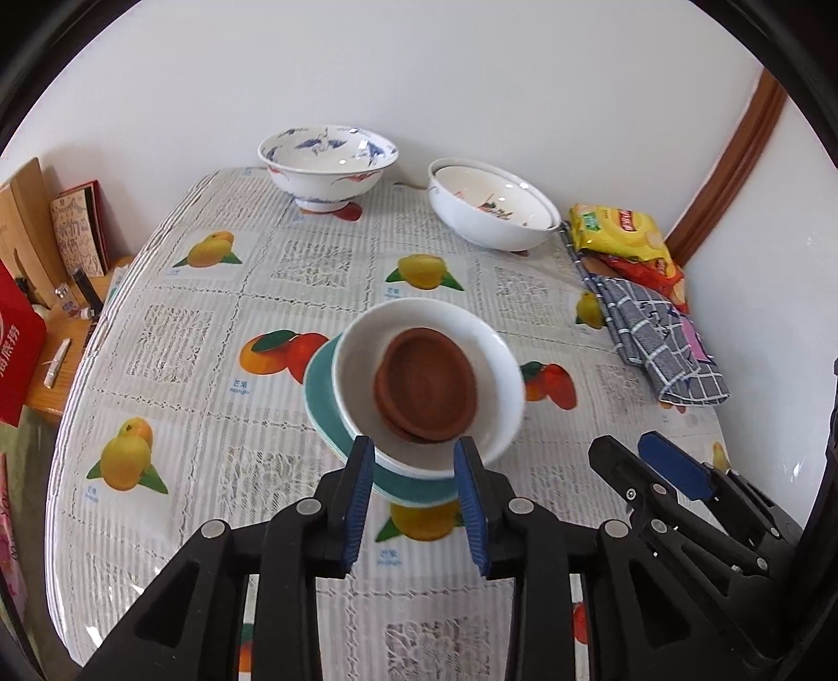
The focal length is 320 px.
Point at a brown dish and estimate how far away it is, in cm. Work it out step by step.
Pixel: (426, 386)
Opposite edges: (425, 328), (425, 442)
Span in pixels = 442 − 328 = 114 px
True span ≈ 7.3 cm
Depth = focal length × true span / span in pixels = 320 × 7.3 / 114 = 20.5 cm
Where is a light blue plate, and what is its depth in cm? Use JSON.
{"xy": [403, 490], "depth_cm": 18.6}
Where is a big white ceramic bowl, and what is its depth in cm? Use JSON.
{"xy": [304, 157], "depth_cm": 37.9}
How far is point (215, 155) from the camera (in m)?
0.377
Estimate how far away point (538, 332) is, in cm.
34.6
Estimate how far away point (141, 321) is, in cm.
23.2
